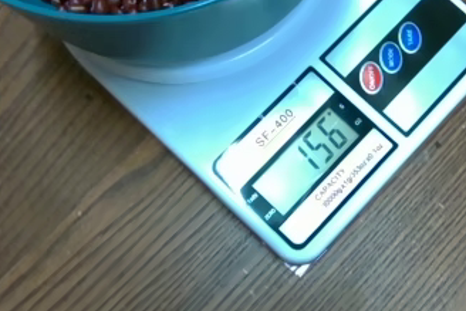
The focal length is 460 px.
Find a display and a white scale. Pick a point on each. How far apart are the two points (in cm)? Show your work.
Display: pixel (326, 138), depth: about 21.3 cm
White scale: pixel (294, 118), depth: about 21.4 cm
Difference across the image: about 1.7 cm
Depth difference = 21.4 - 21.3 = 0.1 cm
Straight-line distance = sqrt(difference across the image^2 + depth difference^2) = sqrt(1.7^2 + 0.1^2) = 1.7 cm
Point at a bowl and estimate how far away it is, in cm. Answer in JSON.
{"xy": [183, 33], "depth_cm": 15.4}
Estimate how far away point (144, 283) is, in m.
0.22
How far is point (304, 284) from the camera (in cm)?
21.4
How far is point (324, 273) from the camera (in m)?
0.21
